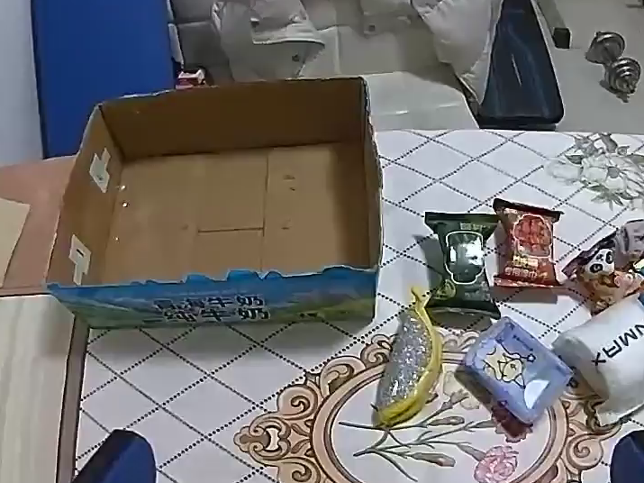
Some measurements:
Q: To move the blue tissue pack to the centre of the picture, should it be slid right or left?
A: Left.
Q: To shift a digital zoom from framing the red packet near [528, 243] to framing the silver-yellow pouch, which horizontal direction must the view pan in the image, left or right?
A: Left.
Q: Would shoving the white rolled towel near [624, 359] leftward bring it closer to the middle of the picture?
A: Yes.
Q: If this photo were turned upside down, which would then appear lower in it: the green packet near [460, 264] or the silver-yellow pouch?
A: The green packet.
